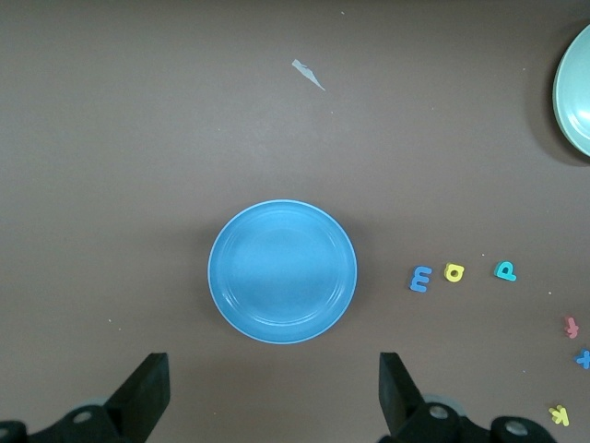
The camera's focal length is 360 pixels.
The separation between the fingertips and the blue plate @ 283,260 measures 32.8cm.
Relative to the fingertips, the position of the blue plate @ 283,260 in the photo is higher.
